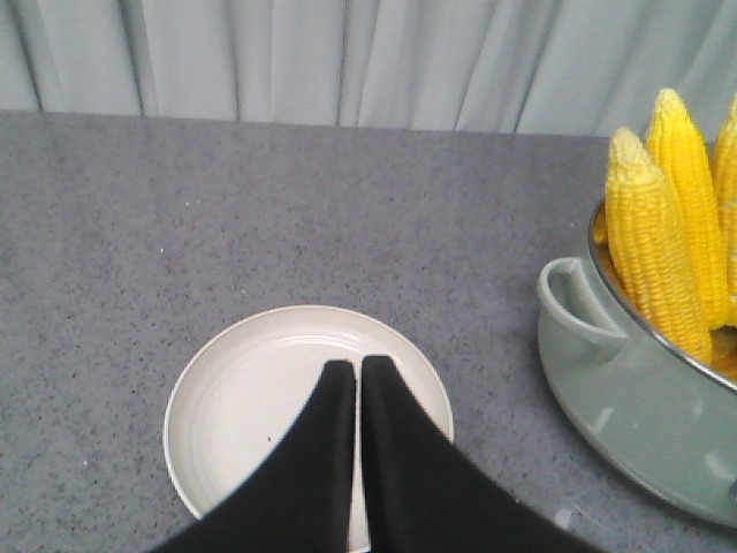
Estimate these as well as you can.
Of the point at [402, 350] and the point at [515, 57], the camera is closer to the point at [402, 350].
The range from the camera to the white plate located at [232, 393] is 0.423 m.
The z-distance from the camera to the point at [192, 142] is 0.693 m.
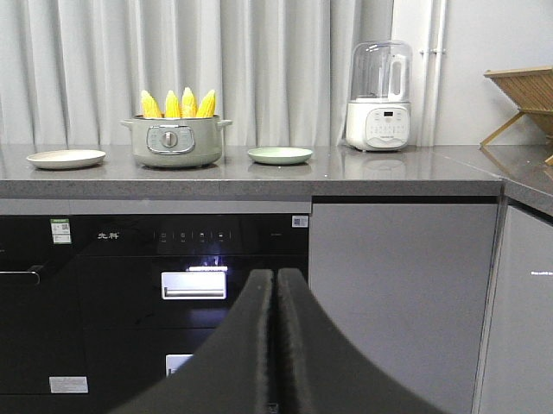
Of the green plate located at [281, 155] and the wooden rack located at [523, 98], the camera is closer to the green plate.
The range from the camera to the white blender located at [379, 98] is 1.392 m.
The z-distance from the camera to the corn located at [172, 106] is 1.244 m.
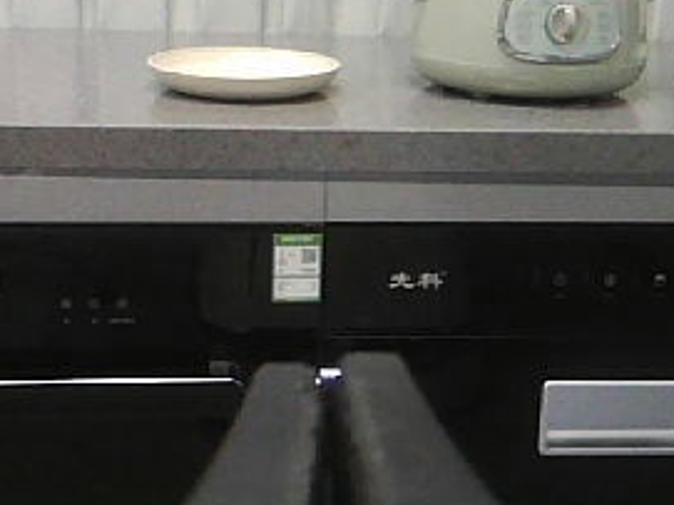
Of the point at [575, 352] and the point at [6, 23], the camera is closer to the point at [575, 352].
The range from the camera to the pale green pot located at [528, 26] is 1.160 m.
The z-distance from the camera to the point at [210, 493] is 0.092 m.
